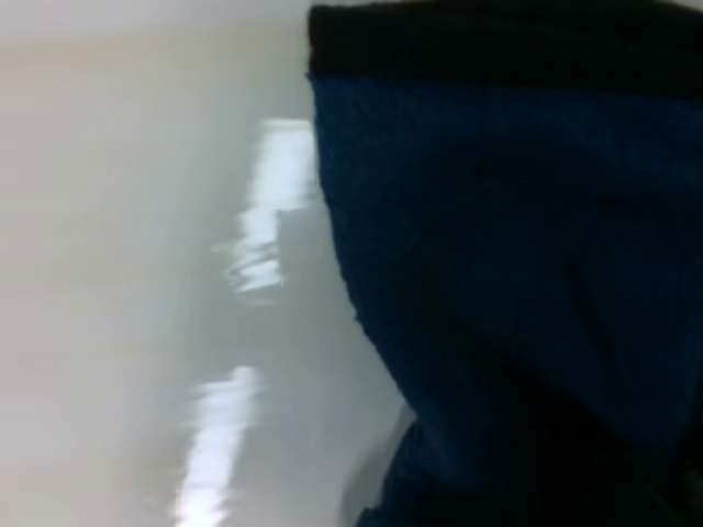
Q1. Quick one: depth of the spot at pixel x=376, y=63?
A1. 0.117m

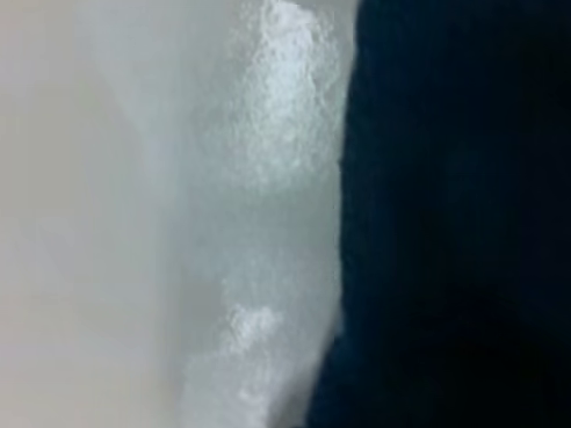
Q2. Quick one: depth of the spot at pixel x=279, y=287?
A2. 0.132m

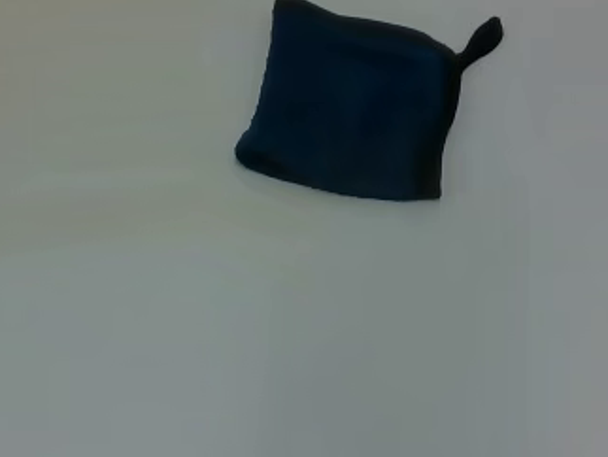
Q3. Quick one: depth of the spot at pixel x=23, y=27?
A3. 0.648m

